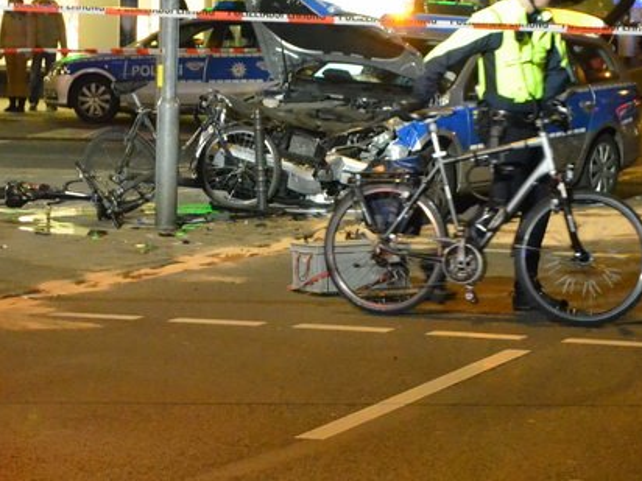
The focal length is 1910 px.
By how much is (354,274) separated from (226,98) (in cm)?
454

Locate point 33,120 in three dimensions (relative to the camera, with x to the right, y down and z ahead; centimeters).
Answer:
(-398, -166, 2620)

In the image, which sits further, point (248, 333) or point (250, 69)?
point (250, 69)

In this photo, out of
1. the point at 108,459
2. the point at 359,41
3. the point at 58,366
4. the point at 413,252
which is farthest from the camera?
the point at 359,41

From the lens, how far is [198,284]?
38.3ft

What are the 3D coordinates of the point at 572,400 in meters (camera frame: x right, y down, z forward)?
(1.08, 0.69, 8.29)

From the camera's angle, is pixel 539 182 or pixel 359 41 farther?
pixel 359 41

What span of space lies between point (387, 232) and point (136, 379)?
2.34 meters

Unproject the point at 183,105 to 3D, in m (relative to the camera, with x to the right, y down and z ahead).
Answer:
(-1.72, -1.69, 23.75)

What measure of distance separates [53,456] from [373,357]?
2.57m

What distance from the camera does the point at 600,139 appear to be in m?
16.9

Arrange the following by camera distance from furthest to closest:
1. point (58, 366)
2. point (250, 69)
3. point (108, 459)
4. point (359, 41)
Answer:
point (250, 69) → point (359, 41) → point (58, 366) → point (108, 459)

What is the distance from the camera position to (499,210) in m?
10.5

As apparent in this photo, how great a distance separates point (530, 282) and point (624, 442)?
2.83 metres

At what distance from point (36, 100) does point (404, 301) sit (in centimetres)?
1830

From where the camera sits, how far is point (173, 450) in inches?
284

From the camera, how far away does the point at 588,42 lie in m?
17.3

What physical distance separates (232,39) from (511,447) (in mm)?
17057

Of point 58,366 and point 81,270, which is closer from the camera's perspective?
point 58,366

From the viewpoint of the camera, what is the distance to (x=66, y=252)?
12723 mm

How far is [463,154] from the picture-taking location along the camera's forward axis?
1049cm

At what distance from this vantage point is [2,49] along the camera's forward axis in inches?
1060

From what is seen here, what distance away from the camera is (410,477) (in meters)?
6.87
